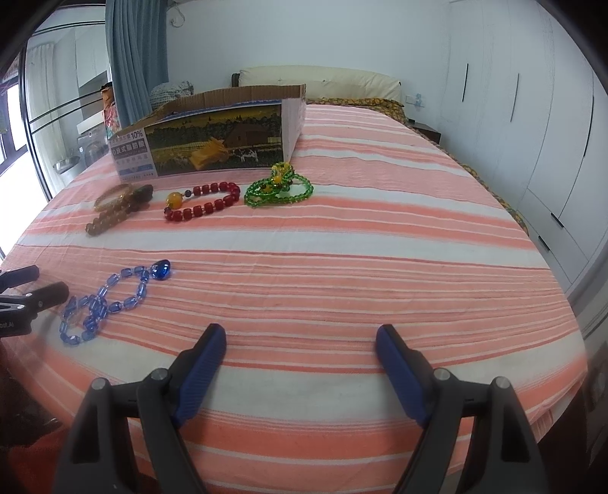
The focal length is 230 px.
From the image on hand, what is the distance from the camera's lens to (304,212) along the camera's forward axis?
20.0cm

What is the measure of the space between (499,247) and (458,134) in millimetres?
2599

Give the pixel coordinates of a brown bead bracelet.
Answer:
(105, 220)

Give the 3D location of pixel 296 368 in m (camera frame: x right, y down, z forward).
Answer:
(-0.001, 0.051, 0.106)

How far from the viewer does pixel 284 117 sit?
224 mm

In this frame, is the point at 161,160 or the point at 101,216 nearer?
the point at 101,216

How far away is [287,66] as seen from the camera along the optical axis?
5.639ft

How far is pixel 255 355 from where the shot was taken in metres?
0.111

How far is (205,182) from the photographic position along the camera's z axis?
0.251m

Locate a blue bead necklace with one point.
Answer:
[106,300]

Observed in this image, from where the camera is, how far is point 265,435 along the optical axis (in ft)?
0.268

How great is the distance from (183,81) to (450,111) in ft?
9.876

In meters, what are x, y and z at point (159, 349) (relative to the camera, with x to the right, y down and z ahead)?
(-0.079, 0.049, 0.108)

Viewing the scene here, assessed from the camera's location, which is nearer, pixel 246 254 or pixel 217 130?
pixel 246 254

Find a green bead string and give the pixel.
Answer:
(279,188)

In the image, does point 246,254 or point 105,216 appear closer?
point 246,254

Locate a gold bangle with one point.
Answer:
[110,196]

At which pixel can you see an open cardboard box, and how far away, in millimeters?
[213,141], 241 millimeters

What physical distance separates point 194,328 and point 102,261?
0.435 ft

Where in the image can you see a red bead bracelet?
(201, 201)

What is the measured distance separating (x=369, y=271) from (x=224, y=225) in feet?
0.399

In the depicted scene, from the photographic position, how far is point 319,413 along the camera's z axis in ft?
0.294

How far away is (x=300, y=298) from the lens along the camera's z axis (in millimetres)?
136
